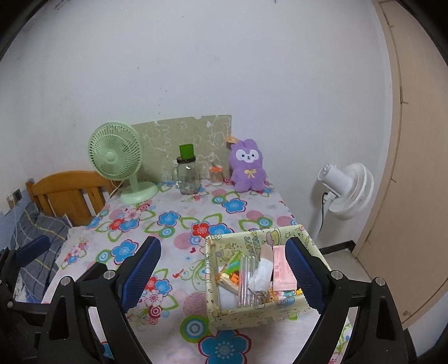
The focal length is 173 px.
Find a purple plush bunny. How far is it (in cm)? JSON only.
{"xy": [248, 168], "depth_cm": 63.7}
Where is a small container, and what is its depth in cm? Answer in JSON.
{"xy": [217, 174], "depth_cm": 67.9}
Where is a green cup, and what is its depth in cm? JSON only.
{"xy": [187, 153], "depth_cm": 59.1}
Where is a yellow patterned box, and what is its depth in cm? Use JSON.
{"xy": [252, 311], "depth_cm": 17.9}
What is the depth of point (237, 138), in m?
0.707
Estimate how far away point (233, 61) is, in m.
0.550
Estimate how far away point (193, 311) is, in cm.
25.9
